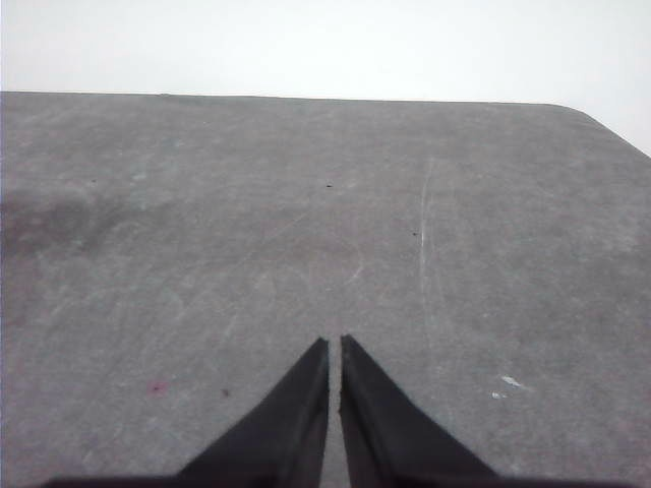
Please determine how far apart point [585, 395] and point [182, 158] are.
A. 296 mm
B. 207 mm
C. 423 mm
C. 423 mm
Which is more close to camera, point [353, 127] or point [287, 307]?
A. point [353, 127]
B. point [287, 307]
B. point [287, 307]
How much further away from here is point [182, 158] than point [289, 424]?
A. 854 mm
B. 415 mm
B. 415 mm
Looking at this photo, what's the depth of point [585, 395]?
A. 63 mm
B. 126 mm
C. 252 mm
C. 252 mm
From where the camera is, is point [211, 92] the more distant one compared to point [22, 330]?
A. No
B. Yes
B. Yes
